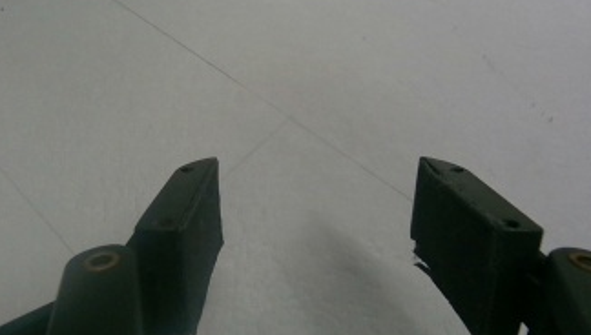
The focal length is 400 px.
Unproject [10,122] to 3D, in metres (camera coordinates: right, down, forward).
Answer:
(-0.120, -0.019, 0.161)

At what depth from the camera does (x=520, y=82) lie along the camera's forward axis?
0.18 metres

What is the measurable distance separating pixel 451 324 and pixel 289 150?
0.274ft

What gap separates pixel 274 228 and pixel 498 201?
0.08 m

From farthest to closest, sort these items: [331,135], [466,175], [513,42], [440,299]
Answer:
1. [513,42]
2. [331,135]
3. [440,299]
4. [466,175]

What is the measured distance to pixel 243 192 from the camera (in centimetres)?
14.9

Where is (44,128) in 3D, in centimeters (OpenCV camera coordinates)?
(-10.4, -1.6, 16.0)

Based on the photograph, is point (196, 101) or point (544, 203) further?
point (196, 101)

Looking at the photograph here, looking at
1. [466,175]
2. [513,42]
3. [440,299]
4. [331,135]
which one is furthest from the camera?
[513,42]

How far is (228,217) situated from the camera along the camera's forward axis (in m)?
0.14

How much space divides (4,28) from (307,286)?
0.19m

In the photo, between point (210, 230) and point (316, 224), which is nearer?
point (210, 230)

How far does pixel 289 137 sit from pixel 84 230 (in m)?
0.08

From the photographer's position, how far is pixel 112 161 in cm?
15.3

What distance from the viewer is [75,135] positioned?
0.16 meters

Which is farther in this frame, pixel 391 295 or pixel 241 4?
pixel 241 4

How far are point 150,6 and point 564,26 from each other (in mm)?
213

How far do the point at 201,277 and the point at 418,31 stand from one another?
169mm

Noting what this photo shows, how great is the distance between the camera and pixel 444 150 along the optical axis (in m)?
0.16

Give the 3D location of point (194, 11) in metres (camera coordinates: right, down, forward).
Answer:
(-0.053, -0.081, 0.202)

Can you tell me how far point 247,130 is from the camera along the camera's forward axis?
6.45 inches

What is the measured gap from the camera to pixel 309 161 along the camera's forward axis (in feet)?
0.51

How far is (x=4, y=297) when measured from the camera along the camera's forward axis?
0.411ft
